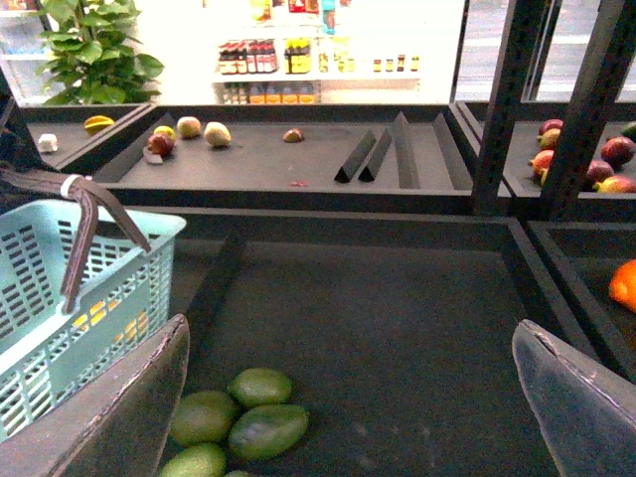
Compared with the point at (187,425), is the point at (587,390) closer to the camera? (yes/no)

Yes

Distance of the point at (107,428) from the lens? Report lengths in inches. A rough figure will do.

Approximately 3 inches

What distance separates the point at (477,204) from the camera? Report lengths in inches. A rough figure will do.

Approximately 32 inches

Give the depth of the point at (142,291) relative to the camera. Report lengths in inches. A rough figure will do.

Approximately 20 inches

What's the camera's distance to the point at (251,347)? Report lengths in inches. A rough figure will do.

Approximately 24 inches

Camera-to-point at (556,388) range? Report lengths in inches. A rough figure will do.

Approximately 3 inches

